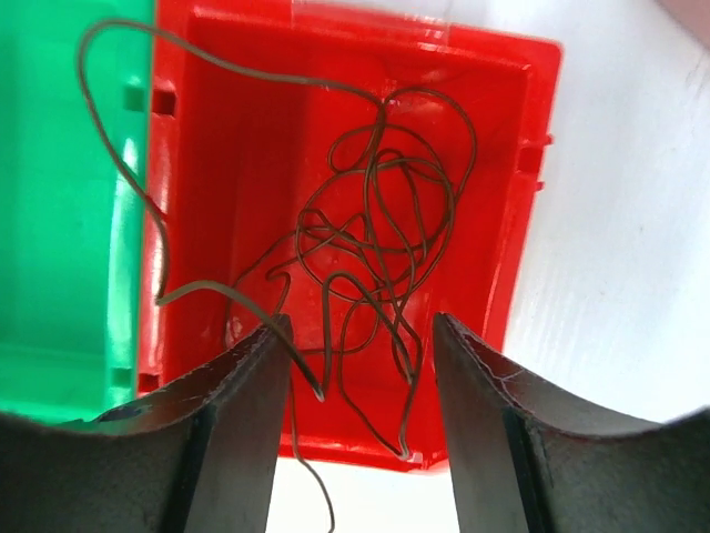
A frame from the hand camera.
**Question:** So which is further, the spot at <405, 503> or the spot at <480, 500>?
**Answer:** The spot at <405, 503>.

**Question:** What distance is the spot at <488, 194> from the camera at, in centimetres?
**Answer:** Approximately 16.7cm.

**Question:** Say the depth of the spot at <357, 200>. Measure in centimetres.
**Answer:** Approximately 21.8cm.

**Question:** If I'm looking through this camera, how far away is the spot at <160, 328>, in centimetres?
**Answer:** Approximately 15.5cm.

